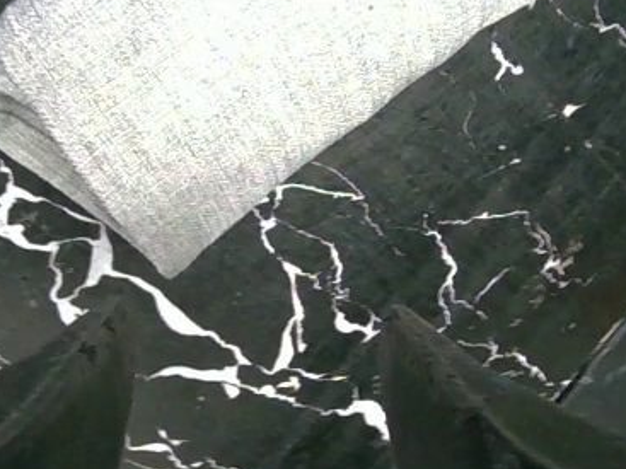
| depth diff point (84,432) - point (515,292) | -17.9 cm |
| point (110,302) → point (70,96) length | 7.7 cm |
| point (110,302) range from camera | 22.0 cm |
